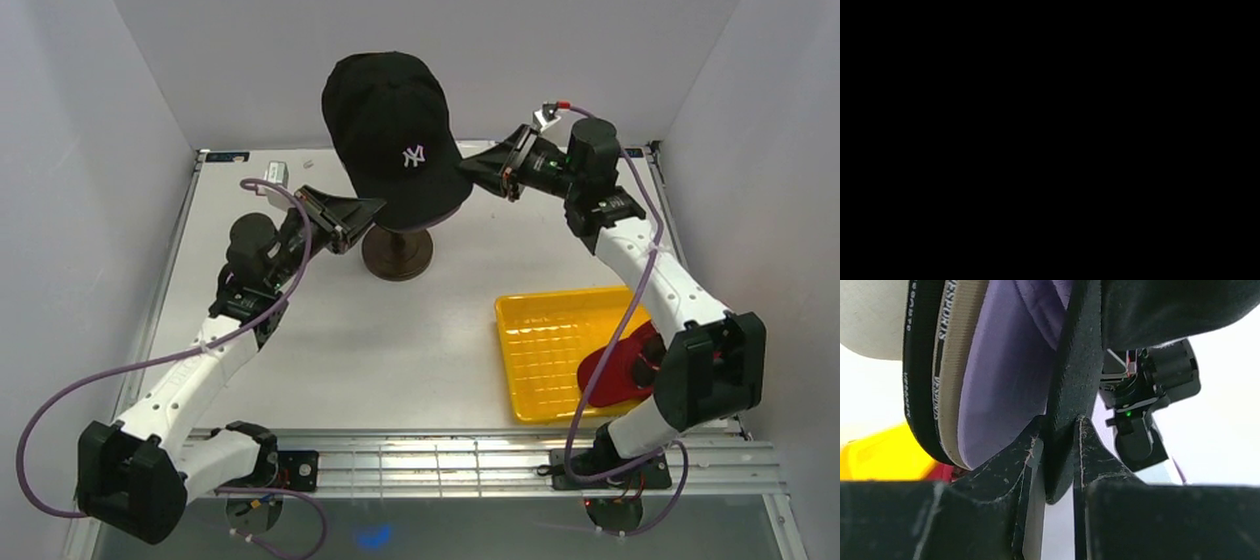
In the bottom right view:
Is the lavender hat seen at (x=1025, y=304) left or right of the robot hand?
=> left
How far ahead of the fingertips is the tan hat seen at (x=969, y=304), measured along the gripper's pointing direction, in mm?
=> 10
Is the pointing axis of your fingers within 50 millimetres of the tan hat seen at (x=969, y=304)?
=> no
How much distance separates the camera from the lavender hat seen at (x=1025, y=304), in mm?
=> 114
